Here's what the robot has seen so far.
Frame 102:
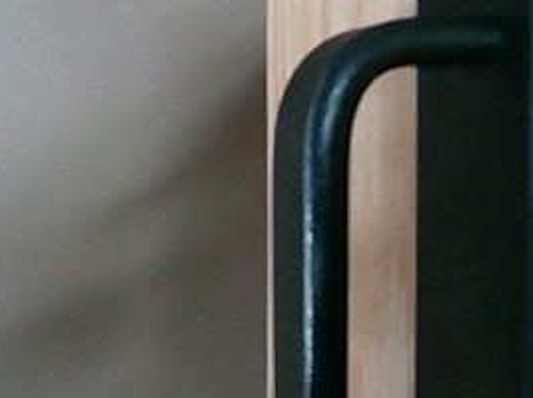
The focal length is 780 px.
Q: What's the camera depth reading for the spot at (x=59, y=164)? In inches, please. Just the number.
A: 13.3
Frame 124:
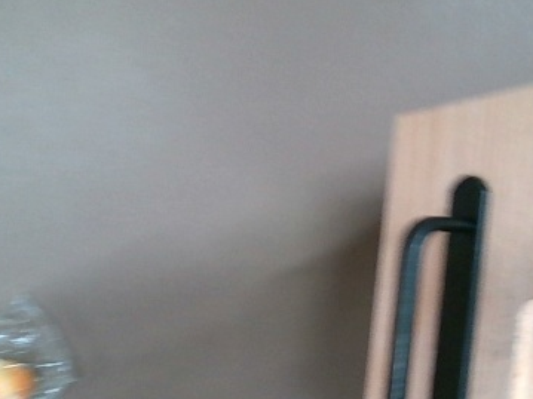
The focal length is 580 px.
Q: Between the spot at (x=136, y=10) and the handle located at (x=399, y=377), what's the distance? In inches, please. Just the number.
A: 13.6
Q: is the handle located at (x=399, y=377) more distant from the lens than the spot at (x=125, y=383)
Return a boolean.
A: False
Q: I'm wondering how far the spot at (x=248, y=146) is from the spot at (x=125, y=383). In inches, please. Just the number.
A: 8.6
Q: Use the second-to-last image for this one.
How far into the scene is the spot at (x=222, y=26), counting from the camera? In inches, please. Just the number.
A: 14.3
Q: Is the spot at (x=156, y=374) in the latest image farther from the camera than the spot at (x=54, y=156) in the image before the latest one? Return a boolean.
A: True
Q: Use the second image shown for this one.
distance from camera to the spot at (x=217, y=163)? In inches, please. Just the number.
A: 19.0
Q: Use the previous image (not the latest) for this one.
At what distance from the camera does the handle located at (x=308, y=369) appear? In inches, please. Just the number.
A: 4.4
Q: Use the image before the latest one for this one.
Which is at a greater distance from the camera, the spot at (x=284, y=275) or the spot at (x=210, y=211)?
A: spot at (x=210, y=211)
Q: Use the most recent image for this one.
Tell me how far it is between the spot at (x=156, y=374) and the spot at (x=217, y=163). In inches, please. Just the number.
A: 7.1
